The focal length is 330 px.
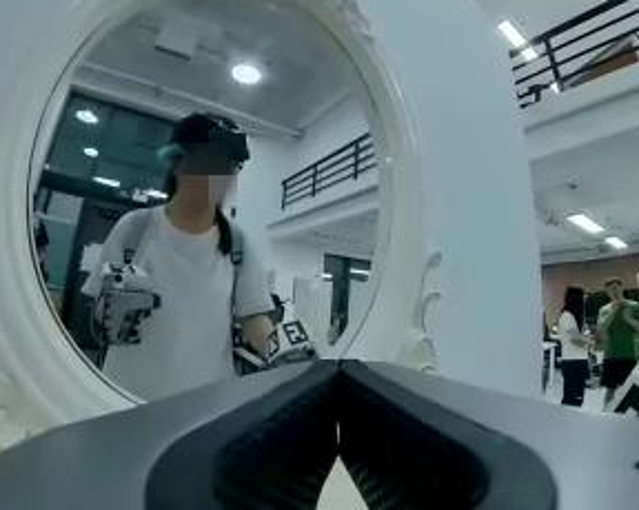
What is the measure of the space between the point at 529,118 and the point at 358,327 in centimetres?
306.1

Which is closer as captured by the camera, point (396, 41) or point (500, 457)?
point (500, 457)

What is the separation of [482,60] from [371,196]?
0.707 metres

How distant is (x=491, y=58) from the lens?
2.923ft

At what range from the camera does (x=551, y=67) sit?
255.2 centimetres

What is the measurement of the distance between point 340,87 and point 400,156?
0.154 m

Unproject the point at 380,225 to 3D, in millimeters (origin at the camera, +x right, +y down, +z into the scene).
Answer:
(92, -44, 498)

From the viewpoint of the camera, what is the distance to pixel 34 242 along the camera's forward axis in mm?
261

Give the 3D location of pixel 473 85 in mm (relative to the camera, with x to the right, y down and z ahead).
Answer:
(400, -427, 738)

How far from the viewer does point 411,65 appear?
553mm

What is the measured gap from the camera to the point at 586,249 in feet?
16.238

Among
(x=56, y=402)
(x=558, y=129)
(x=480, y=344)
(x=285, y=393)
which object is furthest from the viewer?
(x=558, y=129)

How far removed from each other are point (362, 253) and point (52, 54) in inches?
17.85

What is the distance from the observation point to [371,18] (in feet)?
1.626

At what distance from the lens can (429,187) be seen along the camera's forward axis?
1.716 feet

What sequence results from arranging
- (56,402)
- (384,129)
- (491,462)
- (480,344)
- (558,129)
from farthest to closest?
(558,129)
(480,344)
(384,129)
(56,402)
(491,462)

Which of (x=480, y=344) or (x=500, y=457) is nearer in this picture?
(x=500, y=457)

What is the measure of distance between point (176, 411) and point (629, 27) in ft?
13.665

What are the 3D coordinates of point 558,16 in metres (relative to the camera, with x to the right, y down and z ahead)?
(3.090, -2.938, 3.014)

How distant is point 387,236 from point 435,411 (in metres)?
0.425

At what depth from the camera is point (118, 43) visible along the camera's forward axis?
1.036ft

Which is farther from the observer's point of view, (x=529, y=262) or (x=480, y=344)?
(x=529, y=262)

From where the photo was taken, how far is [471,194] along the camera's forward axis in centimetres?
63.1
